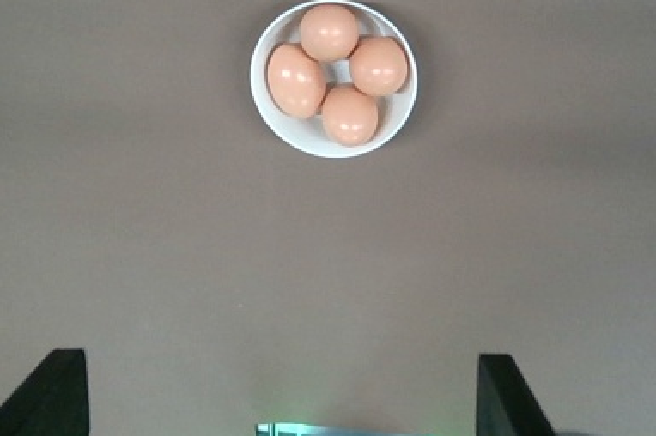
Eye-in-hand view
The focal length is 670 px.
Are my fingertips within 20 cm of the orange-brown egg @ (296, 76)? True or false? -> False
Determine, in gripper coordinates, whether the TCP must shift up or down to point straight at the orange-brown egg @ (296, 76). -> Up
